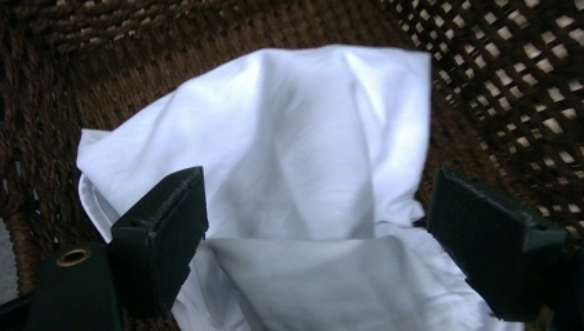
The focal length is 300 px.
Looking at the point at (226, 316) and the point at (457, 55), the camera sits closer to the point at (226, 316).
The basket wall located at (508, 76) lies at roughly 18 cm from the camera.
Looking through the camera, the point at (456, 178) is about 9 cm away.
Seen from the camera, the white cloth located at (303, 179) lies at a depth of 17 cm.
